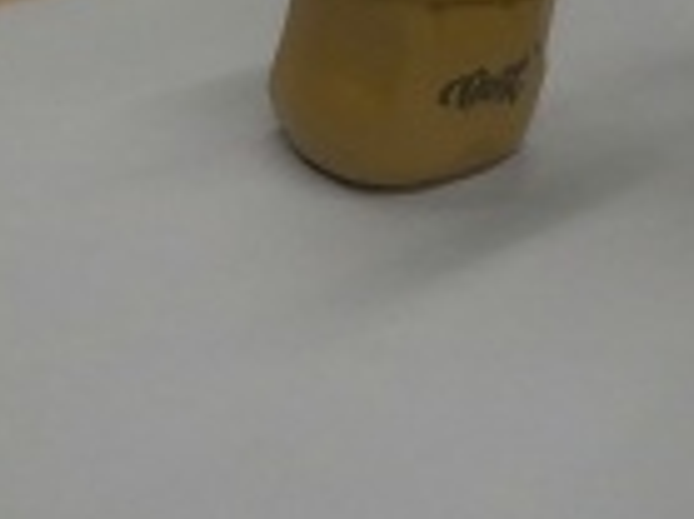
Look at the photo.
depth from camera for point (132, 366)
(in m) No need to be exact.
0.25
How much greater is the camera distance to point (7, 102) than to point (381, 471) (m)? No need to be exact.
0.12
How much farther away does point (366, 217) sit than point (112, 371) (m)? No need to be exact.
0.07
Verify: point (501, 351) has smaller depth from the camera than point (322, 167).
Yes
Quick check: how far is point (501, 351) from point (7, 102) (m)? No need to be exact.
0.19
